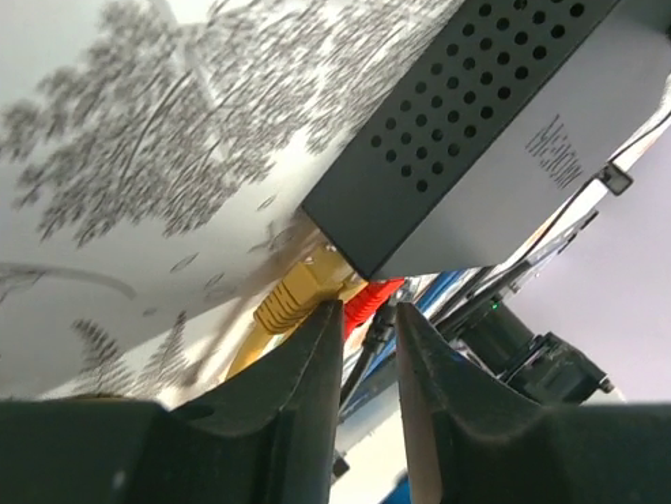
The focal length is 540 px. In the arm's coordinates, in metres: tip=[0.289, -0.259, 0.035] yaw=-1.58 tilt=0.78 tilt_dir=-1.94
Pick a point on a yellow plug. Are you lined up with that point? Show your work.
Yellow plug: at (294, 296)
Going straight down, the gripper lands at: (347, 290)
Error right in the image ~ -0.014 m
Error up in the image ~ 0.010 m
Image right, in the arm's axes = (cos(yaw), sin(yaw)) = (cos(-1.58), sin(-1.58)) = (-0.009, -1.000)
Image up, in the arm's axes = (-sin(yaw), cos(yaw)) = (1.000, -0.009)
Move = error right * image right + error up * image up = -0.014 * (-0.009, -1.000) + 0.010 * (1.000, -0.009) = (0.010, 0.014) m
New position = tip + move = (0.289, -0.259) + (0.010, 0.014) = (0.299, -0.245) m
Distance to move = sqrt(0.010**2 + 0.014**2) = 0.017 m
Lined up (within 0.02 m)? 0.017 < 0.02, so yes
